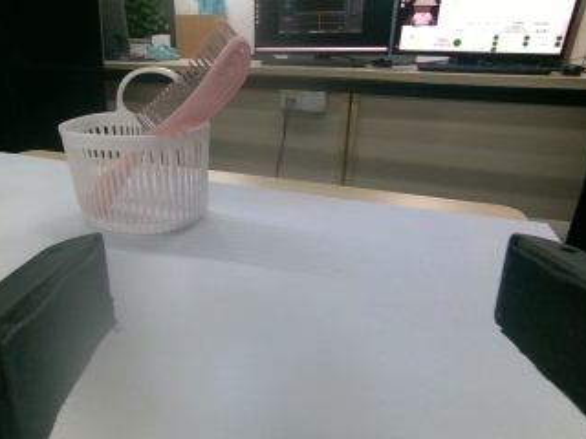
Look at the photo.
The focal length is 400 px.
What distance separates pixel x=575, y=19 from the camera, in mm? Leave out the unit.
1474
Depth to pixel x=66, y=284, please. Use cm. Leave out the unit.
7.0
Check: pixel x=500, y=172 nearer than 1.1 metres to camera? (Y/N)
N.
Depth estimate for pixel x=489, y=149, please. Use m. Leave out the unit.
1.431
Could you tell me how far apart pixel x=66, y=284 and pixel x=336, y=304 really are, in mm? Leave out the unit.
222
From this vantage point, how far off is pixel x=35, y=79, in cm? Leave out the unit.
133.1
